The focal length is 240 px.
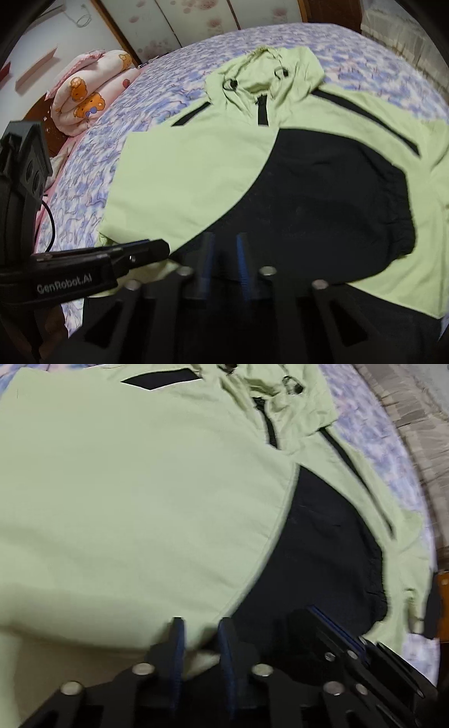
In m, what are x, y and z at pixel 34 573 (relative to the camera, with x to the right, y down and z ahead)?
(-0.110, 0.013, 0.104)

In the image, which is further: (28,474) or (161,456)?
(161,456)

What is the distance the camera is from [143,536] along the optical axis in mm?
147

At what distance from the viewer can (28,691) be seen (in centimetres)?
8.5

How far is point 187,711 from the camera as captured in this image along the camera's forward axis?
0.13 m

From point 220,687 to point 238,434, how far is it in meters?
0.22

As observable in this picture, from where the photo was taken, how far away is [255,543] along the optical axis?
0.19m

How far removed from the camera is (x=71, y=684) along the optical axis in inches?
2.26

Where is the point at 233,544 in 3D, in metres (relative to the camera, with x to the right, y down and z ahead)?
(0.007, -0.002, 0.178)

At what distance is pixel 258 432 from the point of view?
234mm

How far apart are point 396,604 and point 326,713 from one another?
0.32m

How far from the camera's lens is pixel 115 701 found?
0.181 ft

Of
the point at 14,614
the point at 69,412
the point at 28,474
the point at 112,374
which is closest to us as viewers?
the point at 14,614

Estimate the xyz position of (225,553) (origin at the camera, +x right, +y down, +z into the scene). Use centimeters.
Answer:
(0.0, 0.5, 17.2)

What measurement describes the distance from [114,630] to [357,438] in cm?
51.2

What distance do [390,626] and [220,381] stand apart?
38.7 cm

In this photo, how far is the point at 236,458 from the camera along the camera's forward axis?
20.4cm

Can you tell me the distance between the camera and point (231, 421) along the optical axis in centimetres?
21.6

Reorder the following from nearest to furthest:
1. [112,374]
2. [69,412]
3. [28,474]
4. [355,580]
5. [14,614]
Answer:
1. [14,614]
2. [28,474]
3. [69,412]
4. [112,374]
5. [355,580]

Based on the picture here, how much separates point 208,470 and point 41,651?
0.18 meters

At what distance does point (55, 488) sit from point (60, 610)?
0.08 m

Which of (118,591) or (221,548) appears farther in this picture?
(221,548)

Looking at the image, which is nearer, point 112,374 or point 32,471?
point 32,471
